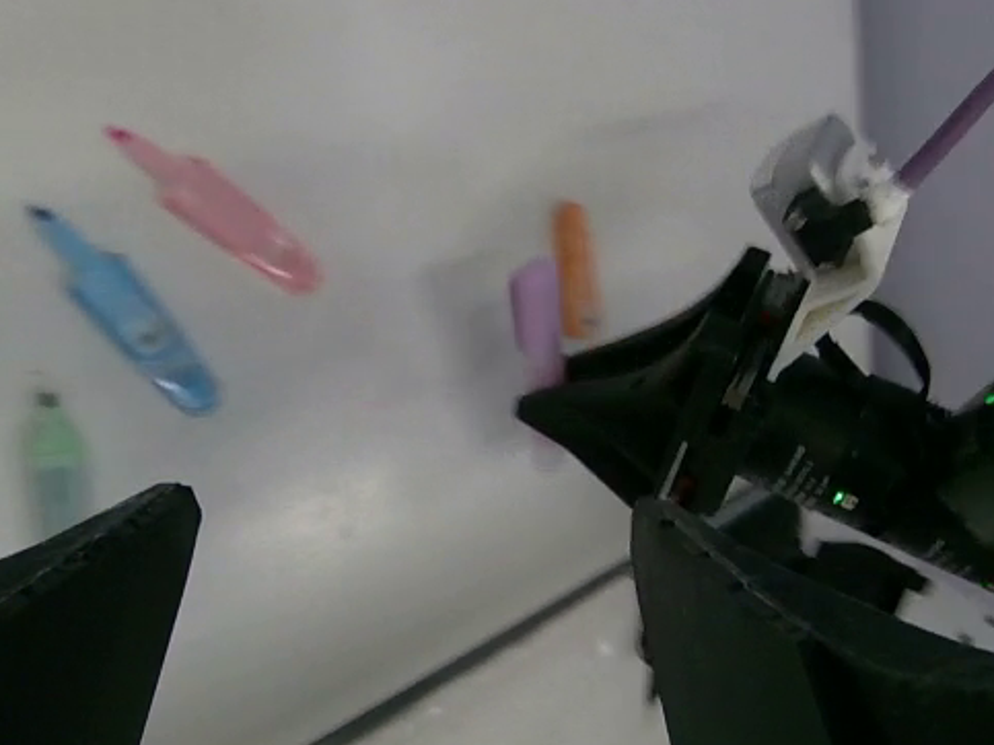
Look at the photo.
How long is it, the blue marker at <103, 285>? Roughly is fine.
The length of the blue marker at <103, 285> is about 5 inches.
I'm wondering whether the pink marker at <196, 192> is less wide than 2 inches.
Yes.
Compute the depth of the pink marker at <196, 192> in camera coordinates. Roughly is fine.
The camera sees the pink marker at <196, 192> at a depth of 14 inches.
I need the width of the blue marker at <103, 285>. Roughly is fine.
The real width of the blue marker at <103, 285> is roughly 1 inch.
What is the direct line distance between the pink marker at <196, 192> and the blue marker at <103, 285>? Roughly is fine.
The vector from the pink marker at <196, 192> to the blue marker at <103, 285> has a length of 2 inches.
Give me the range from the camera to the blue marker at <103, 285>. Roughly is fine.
The blue marker at <103, 285> appears at a camera distance of 14 inches.
